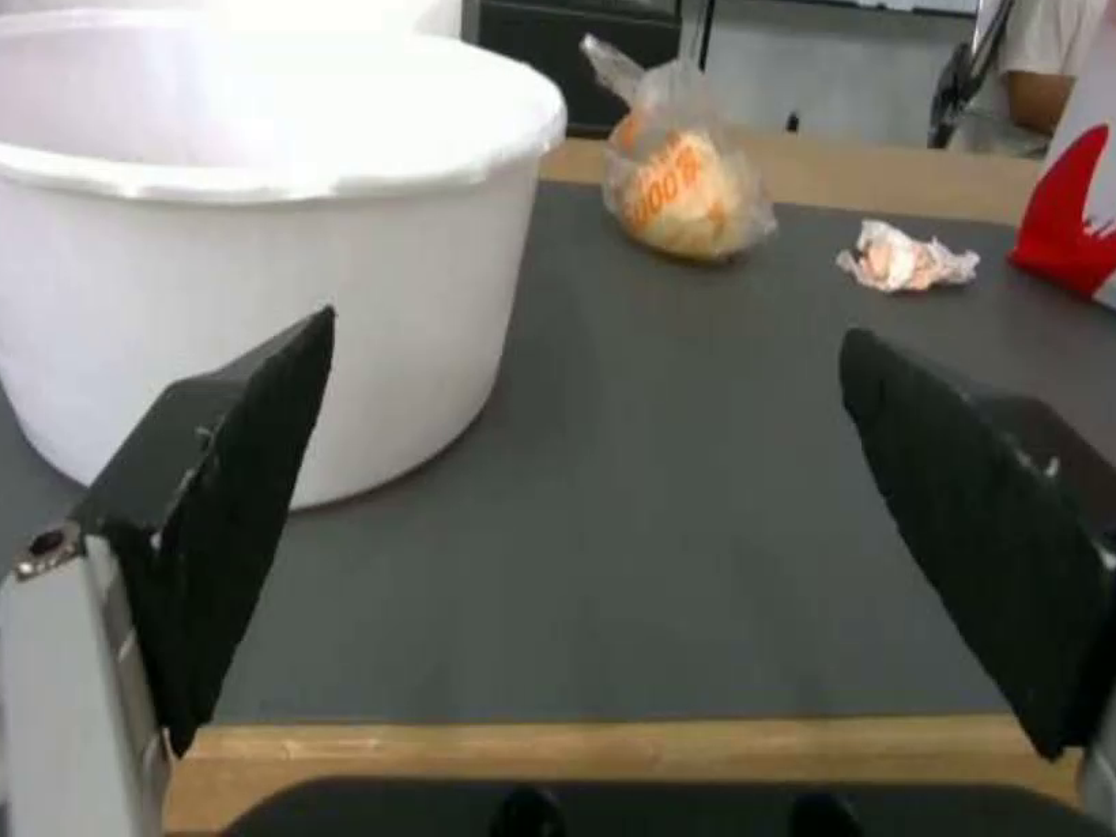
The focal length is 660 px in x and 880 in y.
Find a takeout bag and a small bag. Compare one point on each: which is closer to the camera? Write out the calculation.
Takeout bag: at (1104, 229), depth: about 43.4 cm
Small bag: at (682, 188), depth: about 39.2 cm
Comparison: 39.2 < 43.4
Closer to the camera: small bag
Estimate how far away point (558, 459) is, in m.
0.254
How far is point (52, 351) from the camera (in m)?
0.183
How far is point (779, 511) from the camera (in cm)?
24.4
